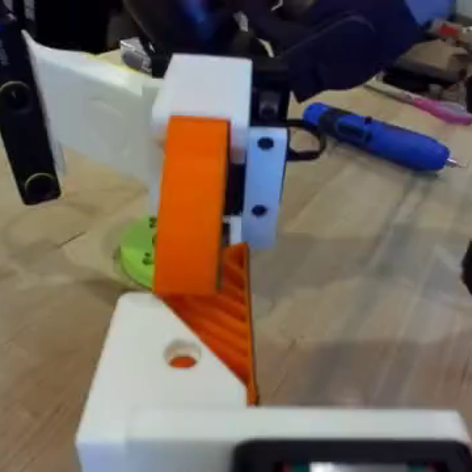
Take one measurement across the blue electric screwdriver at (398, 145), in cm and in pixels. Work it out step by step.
Real span ≈ 23.5 cm
Edge pixels: (305, 114), (460, 166)
Apparent span = √((460 - 305)² + (166 - 114)²) = 163 px
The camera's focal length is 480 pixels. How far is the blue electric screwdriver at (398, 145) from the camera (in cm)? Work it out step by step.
Distance from the camera = focal length · real span / apparent span = 480 · 23.5 / 163 = 69.2 cm
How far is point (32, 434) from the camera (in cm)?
27.9
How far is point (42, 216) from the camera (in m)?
0.436
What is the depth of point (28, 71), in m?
0.273
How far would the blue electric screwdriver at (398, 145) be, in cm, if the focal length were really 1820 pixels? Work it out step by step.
Distance from the camera = focal length · real span / apparent span = 1820 · 23.5 / 163 = 262.4 cm
